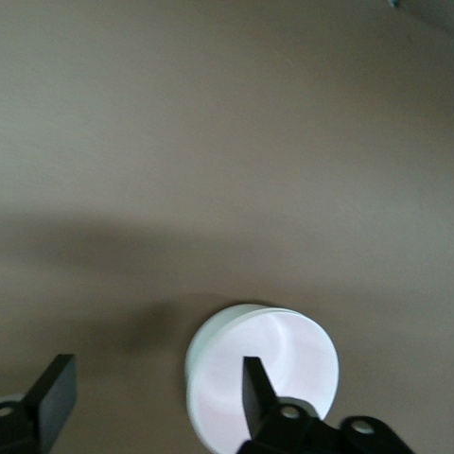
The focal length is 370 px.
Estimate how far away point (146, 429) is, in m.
0.306
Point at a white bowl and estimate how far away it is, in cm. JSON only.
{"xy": [295, 350], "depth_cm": 31.1}
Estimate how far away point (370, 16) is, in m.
0.300
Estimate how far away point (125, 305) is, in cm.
28.3
